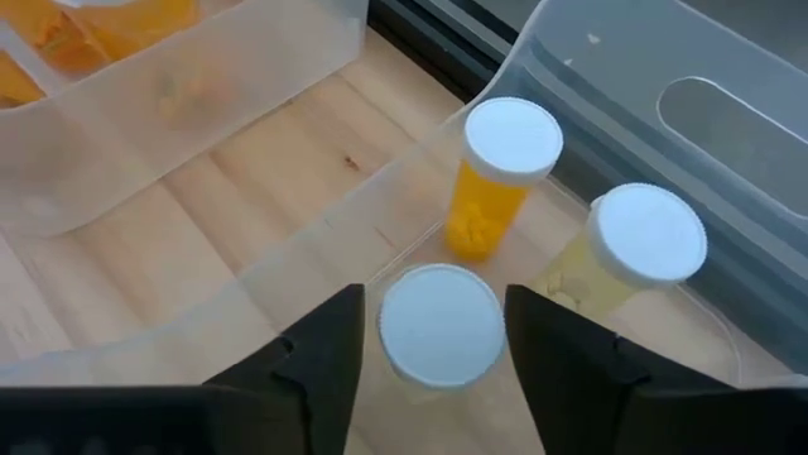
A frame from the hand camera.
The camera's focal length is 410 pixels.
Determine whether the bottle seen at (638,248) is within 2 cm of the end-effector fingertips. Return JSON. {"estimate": false}
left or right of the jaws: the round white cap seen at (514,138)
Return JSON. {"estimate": "right"}
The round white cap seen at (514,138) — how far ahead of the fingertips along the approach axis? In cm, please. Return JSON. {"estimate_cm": 1.0}
